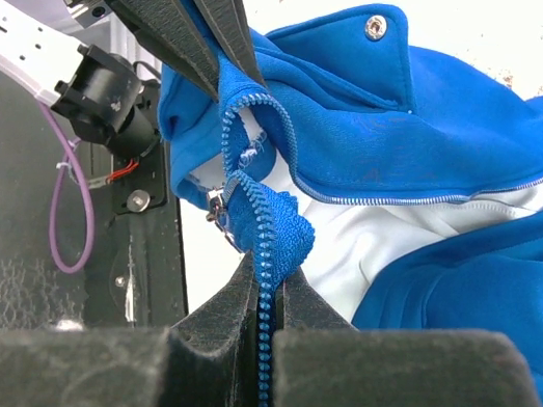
<question>At what distance from the camera does the point at 325,43 appear? Report lengths in centimetres. Roughly is fine.</question>
<answer>~24 centimetres</answer>
<question>At what distance from the camera does the point at 114,167 appear? Report lengths in centimetres. Roughly is fine.</question>
<answer>~55 centimetres</answer>
<question>At what distance from the camera does the point at 36,238 appear? Report lengths in centimetres. Roughly is fine.</question>
<answer>~54 centimetres</answer>
<question>At what distance from the camera does the point at 336,95 appear? Report lengths in centimetres. Roughly is fine.</question>
<answer>~23 centimetres</answer>
<question>At what distance from the camera does the point at 241,201 appear? Report lengths in centimetres. Roughly is fine.</question>
<answer>~14 centimetres</answer>
<question>At what distance from the camera does the point at 507,143 appear? Report lengths in centimetres. Roughly is fine.</question>
<answer>~29 centimetres</answer>
<question>Find the depth of the point at 223,242. Report lengths in centimetres. Roughly is fine.</question>
<answer>~48 centimetres</answer>
<question>How far would I have to move to get from the point at 114,167 to the point at 507,143 in a straight line? Report lengths in centimetres. Roughly is fine.</question>
<answer>~46 centimetres</answer>
